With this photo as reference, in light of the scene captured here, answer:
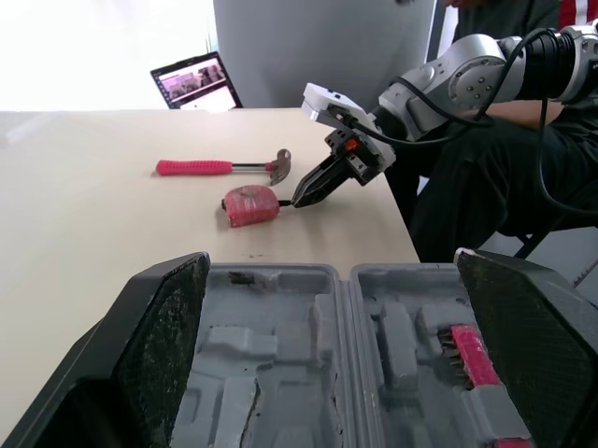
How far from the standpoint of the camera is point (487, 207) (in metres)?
0.789

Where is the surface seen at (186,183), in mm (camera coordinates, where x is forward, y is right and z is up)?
(492, -155, 57)

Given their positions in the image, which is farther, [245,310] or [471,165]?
[471,165]

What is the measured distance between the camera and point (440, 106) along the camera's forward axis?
1.169 feet

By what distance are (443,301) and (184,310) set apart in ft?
0.798

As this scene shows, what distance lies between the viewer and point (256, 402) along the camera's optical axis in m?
0.221

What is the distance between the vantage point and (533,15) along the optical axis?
82.5cm

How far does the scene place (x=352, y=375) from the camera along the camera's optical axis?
219 millimetres

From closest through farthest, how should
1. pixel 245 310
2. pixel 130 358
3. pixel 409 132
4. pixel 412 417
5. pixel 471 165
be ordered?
pixel 130 358 → pixel 412 417 → pixel 245 310 → pixel 409 132 → pixel 471 165

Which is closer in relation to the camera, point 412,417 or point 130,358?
point 130,358

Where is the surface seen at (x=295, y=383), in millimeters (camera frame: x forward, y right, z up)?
(238, -4, -103)

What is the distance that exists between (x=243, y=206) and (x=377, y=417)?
0.257 meters

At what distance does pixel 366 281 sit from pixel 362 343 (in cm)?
6.3

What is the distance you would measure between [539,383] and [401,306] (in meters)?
0.207

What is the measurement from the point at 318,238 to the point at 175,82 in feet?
2.229

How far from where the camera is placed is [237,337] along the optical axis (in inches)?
9.91

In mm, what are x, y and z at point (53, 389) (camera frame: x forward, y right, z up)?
(55, -38, -25)

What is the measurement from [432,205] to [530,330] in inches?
31.07

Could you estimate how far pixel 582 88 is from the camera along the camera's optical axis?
1.087 feet

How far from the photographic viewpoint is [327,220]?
16.37 inches

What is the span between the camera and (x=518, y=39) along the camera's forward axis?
1.087ft

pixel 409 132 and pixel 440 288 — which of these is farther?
pixel 409 132

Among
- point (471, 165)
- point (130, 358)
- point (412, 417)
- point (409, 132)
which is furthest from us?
point (471, 165)
